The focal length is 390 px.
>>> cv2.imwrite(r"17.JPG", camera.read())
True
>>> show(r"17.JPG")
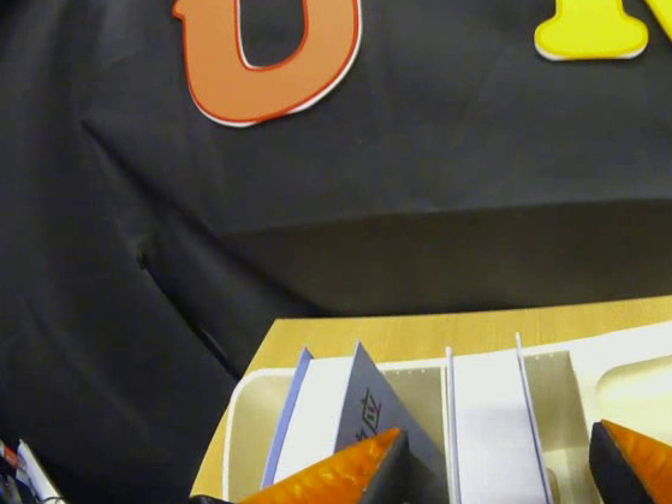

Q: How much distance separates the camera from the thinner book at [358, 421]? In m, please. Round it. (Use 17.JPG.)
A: 0.16 metres
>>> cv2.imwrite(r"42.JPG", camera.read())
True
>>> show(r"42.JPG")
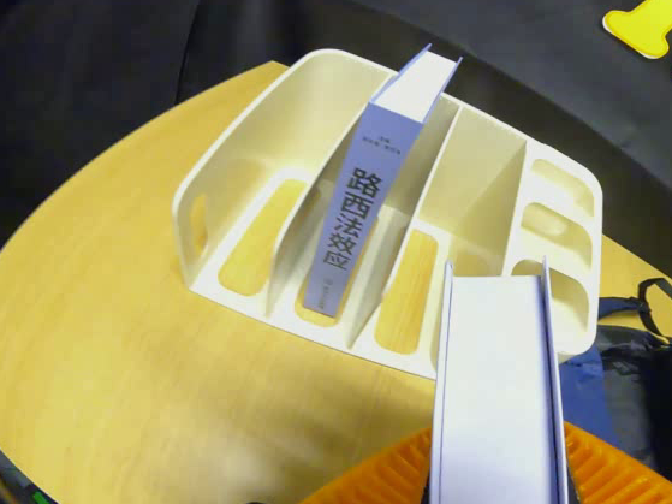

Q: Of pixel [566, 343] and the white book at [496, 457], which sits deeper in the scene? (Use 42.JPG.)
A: pixel [566, 343]
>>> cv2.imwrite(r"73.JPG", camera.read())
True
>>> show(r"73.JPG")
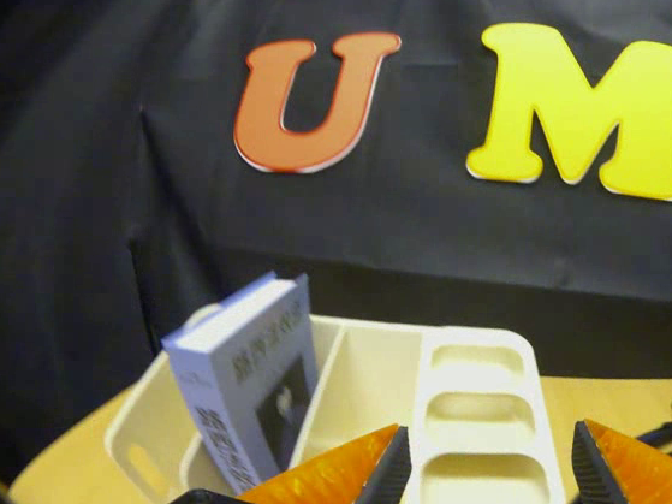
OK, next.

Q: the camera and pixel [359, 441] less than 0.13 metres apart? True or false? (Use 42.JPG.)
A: false
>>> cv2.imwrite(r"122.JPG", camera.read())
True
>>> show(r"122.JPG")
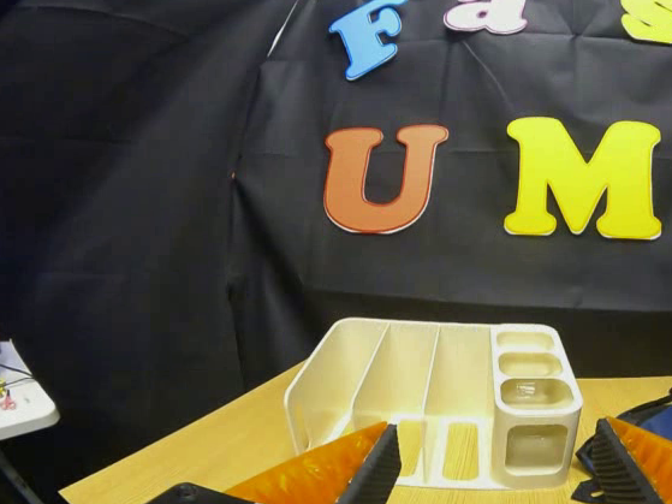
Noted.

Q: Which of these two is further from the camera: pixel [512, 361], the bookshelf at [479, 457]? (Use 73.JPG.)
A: pixel [512, 361]
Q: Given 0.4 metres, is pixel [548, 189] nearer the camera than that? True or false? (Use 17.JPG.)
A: true
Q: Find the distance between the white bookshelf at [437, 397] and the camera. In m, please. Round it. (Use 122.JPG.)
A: 0.54 metres
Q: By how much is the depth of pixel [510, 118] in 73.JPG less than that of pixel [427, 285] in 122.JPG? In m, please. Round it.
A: 0.31 metres
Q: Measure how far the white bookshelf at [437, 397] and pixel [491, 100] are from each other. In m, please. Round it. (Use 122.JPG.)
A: 0.71 metres
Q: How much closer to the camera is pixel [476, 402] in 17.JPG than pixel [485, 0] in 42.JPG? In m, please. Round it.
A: 0.28 metres
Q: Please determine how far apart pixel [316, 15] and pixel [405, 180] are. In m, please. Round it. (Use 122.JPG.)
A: 0.77 metres
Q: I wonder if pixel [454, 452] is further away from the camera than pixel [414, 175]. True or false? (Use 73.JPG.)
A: false
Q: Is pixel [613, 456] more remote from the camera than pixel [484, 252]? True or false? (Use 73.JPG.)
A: false
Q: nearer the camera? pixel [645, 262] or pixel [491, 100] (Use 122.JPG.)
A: pixel [645, 262]
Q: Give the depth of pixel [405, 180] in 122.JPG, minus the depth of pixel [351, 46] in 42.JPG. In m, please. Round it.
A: 0.28 metres
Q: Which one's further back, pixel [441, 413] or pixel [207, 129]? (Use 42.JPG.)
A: pixel [207, 129]
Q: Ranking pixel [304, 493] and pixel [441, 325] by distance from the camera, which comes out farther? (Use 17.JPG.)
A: pixel [441, 325]
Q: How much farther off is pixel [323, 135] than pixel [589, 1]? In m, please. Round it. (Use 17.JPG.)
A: 0.19 metres
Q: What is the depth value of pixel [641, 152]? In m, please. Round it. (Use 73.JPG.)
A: 0.39 metres
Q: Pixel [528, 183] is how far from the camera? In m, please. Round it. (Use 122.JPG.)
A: 0.70 metres
